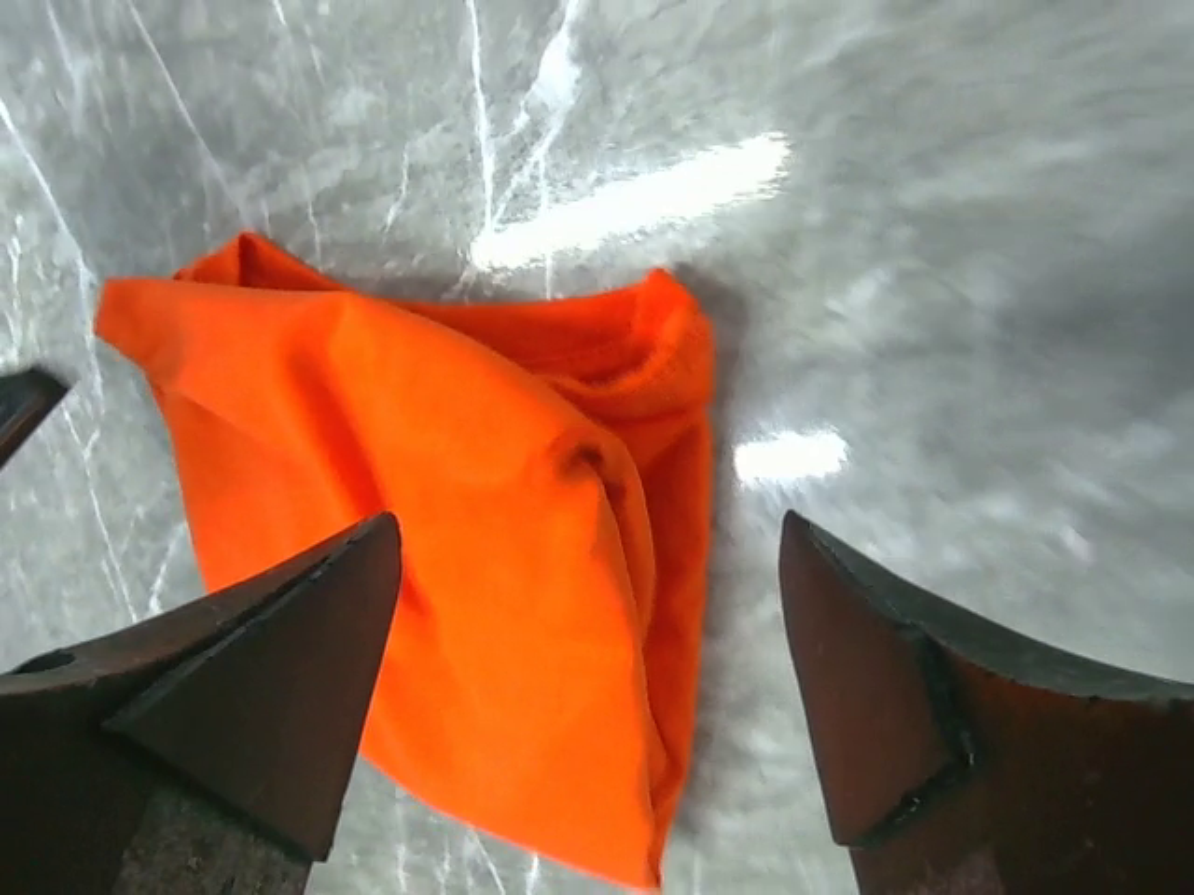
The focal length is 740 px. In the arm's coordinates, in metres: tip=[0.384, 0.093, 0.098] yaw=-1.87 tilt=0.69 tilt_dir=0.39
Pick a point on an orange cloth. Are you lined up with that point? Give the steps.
Orange cloth: at (532, 437)
Spot straight below the gripper: (714, 427)
Gap right in the image ≈ -0.026 m
Gap up in the image ≈ 0.010 m
Image right, in the arm's axes = (cos(yaw), sin(yaw)) = (cos(-1.87), sin(-1.87)) = (-0.295, -0.956)
Image up, in the arm's axes = (-sin(yaw), cos(yaw)) = (0.956, -0.295)
Move = gap right × image right + gap up × image up = -0.026 × (-0.295, -0.956) + 0.010 × (0.956, -0.295) = (0.017, 0.022) m
New position = tip + move = (0.384, 0.093) + (0.017, 0.022) = (0.401, 0.115) m
Length of the move = √(0.017² + 0.022²) = 0.028 m
Lined up (within 0.02 m)? 0.028 ≥ 0.02, so no
